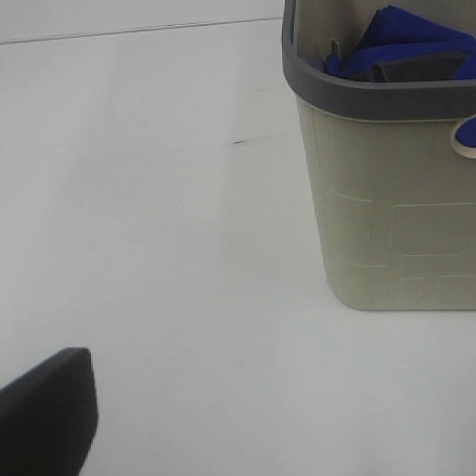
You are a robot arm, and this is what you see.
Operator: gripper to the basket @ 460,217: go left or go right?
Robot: Right
